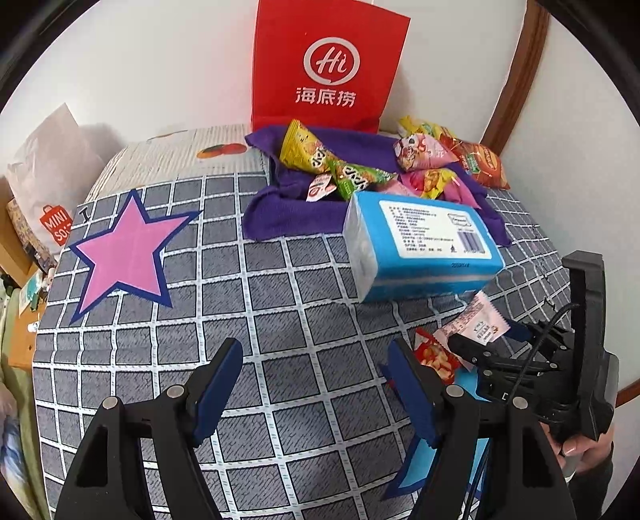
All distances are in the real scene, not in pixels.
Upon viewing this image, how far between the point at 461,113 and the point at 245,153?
23.04 inches

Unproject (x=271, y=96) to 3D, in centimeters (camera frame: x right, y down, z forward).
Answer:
(-6.6, -27.3, 29.2)

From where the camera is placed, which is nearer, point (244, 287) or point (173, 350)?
point (173, 350)

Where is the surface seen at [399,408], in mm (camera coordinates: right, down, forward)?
(64, 100, 161)

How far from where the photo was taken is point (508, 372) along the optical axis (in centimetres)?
12.5

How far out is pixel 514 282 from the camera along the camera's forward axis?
0.859 feet

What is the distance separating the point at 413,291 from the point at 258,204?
0.16 metres

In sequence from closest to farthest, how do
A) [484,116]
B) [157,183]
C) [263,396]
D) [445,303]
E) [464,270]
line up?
[263,396]
[464,270]
[445,303]
[157,183]
[484,116]

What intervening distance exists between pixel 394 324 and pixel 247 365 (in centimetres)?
12.7

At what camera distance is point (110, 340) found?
15.2 cm

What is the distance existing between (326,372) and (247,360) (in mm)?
59

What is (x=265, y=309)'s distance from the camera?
0.20 m

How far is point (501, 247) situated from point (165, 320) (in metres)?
0.44

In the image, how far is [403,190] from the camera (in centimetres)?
28.1

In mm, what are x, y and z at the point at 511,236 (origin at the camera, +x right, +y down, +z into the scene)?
(338, -71, 321)

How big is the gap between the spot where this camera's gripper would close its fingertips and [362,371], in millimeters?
70

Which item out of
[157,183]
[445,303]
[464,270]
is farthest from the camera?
[157,183]

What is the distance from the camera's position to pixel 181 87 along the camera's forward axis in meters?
0.30

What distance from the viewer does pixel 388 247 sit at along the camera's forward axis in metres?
0.18

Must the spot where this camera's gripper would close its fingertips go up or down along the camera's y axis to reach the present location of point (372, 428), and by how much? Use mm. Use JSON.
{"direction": "down", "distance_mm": 73}

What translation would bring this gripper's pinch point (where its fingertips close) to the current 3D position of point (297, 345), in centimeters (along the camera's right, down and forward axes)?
(-1.3, 1.8, 5.4)

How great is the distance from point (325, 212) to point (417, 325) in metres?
0.14

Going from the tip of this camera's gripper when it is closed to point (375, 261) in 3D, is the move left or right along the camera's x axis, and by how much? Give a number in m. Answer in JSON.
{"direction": "right", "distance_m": 0.045}

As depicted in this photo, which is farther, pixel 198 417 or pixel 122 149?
pixel 122 149

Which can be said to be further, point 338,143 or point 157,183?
point 338,143

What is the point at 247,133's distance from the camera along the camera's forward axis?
0.38 m

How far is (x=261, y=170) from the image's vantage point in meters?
0.31
